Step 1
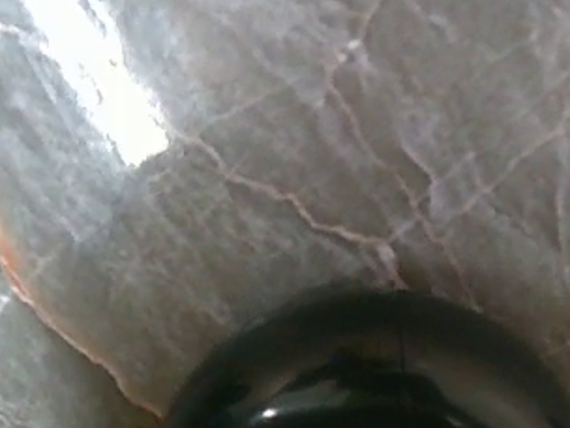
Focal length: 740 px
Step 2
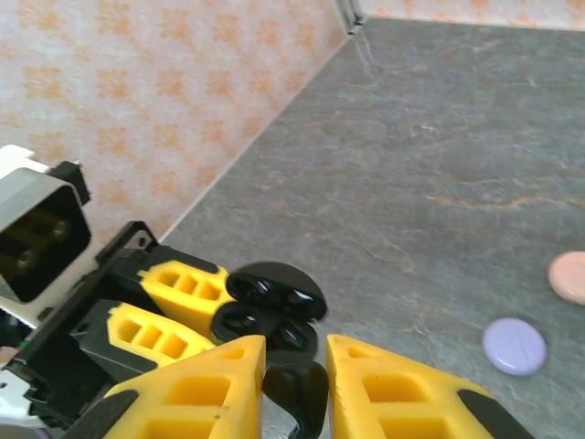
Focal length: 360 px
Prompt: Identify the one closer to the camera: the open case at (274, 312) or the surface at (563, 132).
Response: open case at (274, 312)

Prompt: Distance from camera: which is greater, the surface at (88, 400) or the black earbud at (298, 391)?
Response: surface at (88, 400)

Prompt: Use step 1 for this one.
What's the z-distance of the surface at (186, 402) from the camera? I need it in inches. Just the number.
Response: 3

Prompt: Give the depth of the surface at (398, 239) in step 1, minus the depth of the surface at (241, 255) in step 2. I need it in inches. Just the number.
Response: -18

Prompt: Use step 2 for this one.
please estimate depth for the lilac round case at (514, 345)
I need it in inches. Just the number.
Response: 12

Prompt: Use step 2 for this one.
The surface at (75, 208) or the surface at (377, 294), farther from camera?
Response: surface at (377, 294)

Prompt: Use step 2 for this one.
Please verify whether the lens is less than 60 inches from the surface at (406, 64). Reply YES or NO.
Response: YES.

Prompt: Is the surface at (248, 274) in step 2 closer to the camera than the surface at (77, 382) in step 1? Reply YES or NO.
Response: NO.

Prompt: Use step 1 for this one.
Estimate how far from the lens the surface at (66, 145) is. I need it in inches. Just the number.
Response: 3

